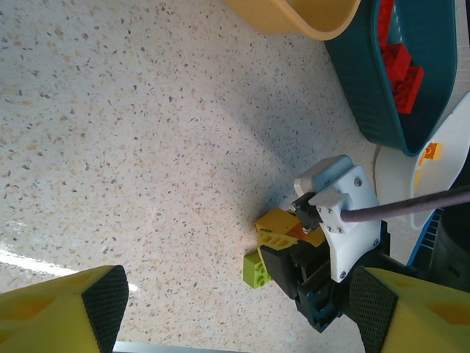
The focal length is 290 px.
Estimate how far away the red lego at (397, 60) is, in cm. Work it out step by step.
Physical size: about 4.8 cm
Edges: (393, 44), (403, 80)
Size in pixels = sqrt((403 - 393)^2 + (80 - 44)^2) = 37 px
Distance from the camera = focal length * physical size / size in pixels = 290 * 4.8 / 37 = 37.6 cm
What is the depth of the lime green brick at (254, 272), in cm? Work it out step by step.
Physical size: about 3.7 cm
Edges: (245, 255), (261, 286)
Size in pixels = sqrt((261 - 245)^2 + (286 - 255)^2) = 35 px
Distance from the camera = focal length * physical size / size in pixels = 290 * 3.7 / 35 = 30.7 cm
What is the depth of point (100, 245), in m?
0.21
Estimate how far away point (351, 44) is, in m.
0.28
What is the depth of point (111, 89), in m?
0.19
